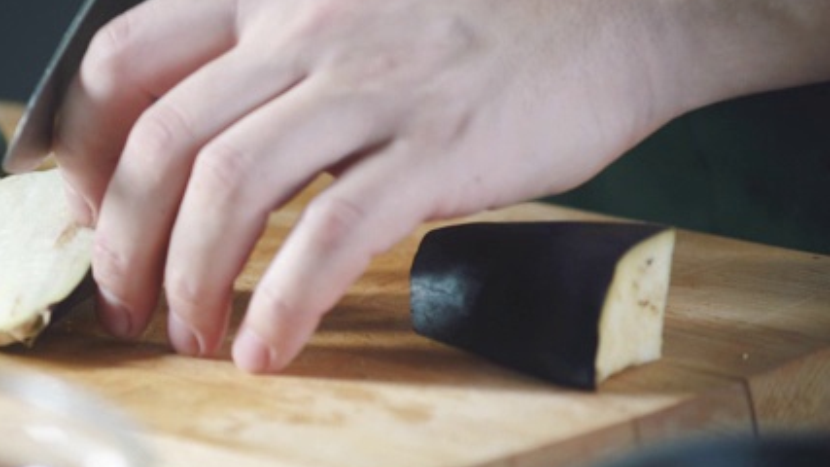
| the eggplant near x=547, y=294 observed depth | 74.1cm. |
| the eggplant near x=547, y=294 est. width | 4.6cm. |
